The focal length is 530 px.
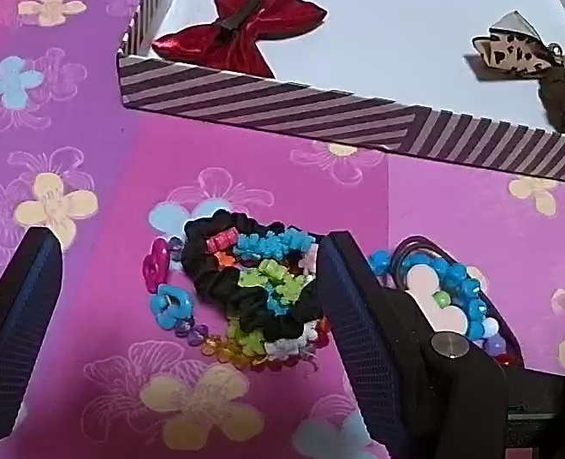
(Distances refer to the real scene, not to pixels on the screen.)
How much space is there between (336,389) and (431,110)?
13.1 centimetres

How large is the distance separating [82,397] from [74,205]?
89 mm

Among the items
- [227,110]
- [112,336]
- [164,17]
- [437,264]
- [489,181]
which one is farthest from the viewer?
[164,17]

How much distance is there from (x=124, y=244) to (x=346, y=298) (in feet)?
0.47

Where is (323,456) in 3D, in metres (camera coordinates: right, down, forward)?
(0.018, 0.088, 0.191)

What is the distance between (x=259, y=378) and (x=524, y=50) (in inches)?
10.07

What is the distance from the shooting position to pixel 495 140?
0.25 m

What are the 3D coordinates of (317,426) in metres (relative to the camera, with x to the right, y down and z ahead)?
(0.016, 0.077, 0.196)

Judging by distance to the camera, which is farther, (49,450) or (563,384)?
(49,450)

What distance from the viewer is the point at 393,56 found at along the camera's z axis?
12.20 inches

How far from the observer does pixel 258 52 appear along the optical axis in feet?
0.91

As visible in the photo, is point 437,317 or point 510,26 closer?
point 437,317

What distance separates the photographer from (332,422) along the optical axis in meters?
0.20

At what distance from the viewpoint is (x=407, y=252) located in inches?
8.76

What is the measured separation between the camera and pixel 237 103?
248 mm

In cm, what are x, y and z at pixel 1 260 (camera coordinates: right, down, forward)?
(-11.9, 1.8, 20.5)

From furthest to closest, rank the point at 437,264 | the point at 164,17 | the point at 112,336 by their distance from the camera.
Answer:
the point at 164,17 → the point at 437,264 → the point at 112,336

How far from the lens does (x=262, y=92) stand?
23.9 cm

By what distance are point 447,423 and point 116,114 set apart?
0.763 ft

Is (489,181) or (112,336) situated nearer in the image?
(112,336)

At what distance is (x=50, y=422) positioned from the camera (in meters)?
0.18

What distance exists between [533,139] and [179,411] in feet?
0.69

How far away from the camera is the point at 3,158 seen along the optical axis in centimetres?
23.1
